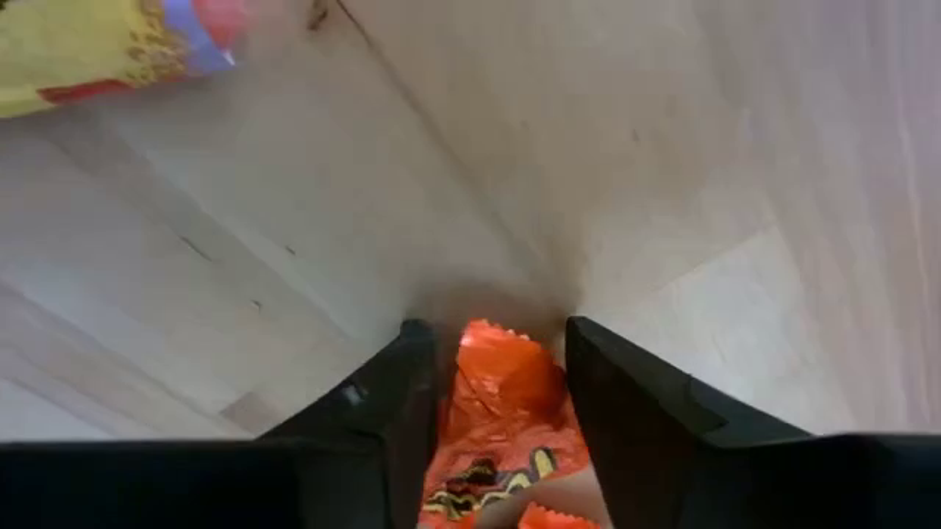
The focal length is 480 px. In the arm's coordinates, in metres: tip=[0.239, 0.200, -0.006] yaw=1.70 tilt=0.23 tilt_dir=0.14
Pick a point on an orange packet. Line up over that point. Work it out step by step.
Orange packet: pixel (493, 404)
Where the gripper would land: (514, 342)
Error right in the image ≈ -0.005 m
Error up in the image ≈ -0.003 m
Image right, in the arm's axes = (cos(yaw), sin(yaw)) = (cos(1.70), sin(1.70)) = (-0.129, 0.992)
Image up, in the arm's axes = (-sin(yaw), cos(yaw)) = (-0.992, -0.129)
Move = error right * image right + error up * image up = -0.005 * (-0.129, 0.992) + (-0.003) * (-0.992, -0.129) = (0.004, -0.005) m
New position = tip + move = (0.239, 0.200) + (0.004, -0.005) = (0.243, 0.195) m
Length of the move = sqrt(0.004^2 + (-0.005)^2) = 0.006 m
Lined up already (within 0.02 m)? 0.006 < 0.02, so yes
